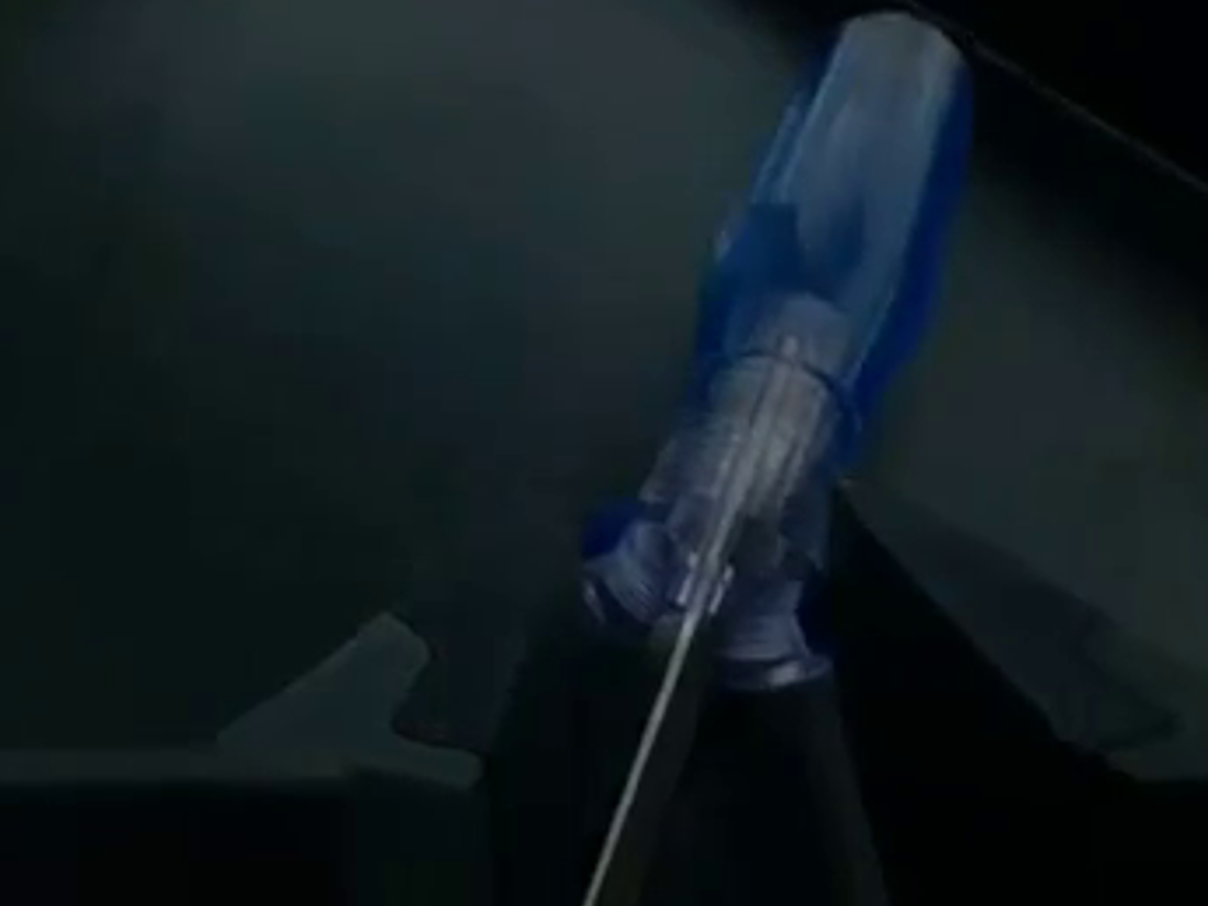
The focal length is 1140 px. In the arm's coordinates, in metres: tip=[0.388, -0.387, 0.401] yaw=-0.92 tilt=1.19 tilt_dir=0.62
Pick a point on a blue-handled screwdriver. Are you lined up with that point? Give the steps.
Blue-handled screwdriver: pixel (810, 334)
Spot straight below the gripper: (697, 518)
Gap right in the picture ≈ 0.013 m
Gap up in the picture ≈ 0.023 m
Picture right, in the arm's axes = (cos(yaw), sin(yaw)) = (cos(-0.92), sin(-0.92)) = (0.606, -0.796)
Picture up, in the arm's axes = (-sin(yaw), cos(yaw)) = (0.796, 0.606)
Move = gap right * picture right + gap up * picture up = 0.013 * (0.606, -0.796) + 0.023 * (0.796, 0.606) = (0.026, 0.004) m
New position = tip + move = (0.388, -0.387) + (0.026, 0.004) = (0.414, -0.383) m
Length of the move = sqrt(0.026^2 + 0.004^2) = 0.026 m
Lined up (within 0.02 m)? 0.026 >= 0.02, so no
